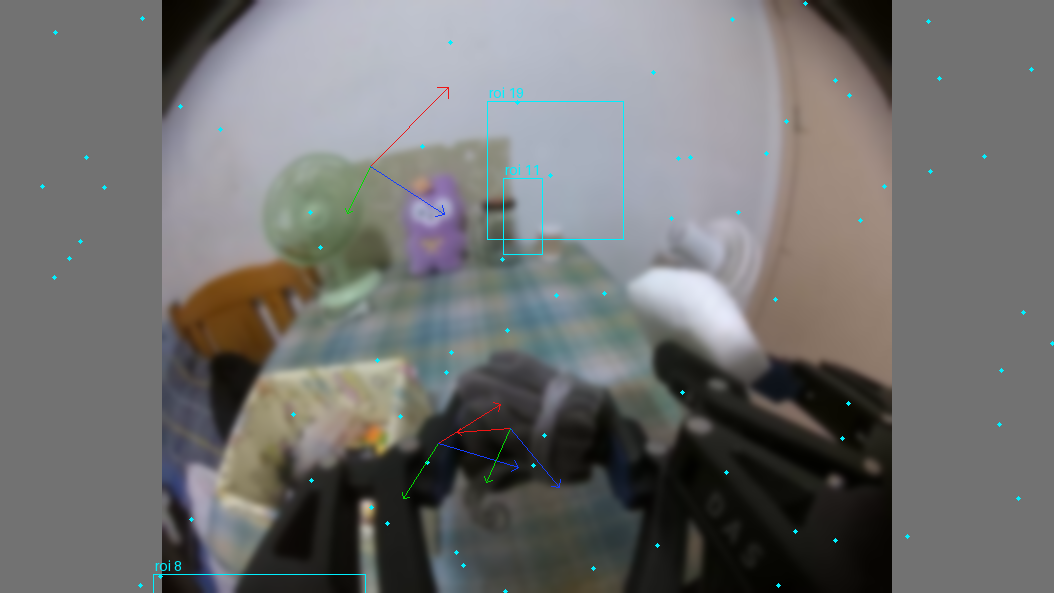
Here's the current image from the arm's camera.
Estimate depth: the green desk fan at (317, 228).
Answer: 15.6 inches.
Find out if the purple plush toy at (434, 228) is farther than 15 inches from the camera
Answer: Yes.
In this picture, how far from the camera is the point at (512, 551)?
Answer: 6.2 inches.
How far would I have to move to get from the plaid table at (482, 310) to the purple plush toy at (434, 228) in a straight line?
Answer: 9.1 inches.
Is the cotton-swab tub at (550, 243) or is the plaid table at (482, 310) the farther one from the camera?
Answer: The cotton-swab tub.
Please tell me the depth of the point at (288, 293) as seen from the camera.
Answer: 24.3 inches.
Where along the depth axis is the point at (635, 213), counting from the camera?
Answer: 29.7 inches.
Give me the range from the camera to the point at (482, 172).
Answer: 24.6 inches.
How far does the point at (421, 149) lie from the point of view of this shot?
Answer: 22.2 inches.
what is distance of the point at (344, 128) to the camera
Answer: 18.9 inches.
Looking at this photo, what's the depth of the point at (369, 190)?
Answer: 22.7 inches.
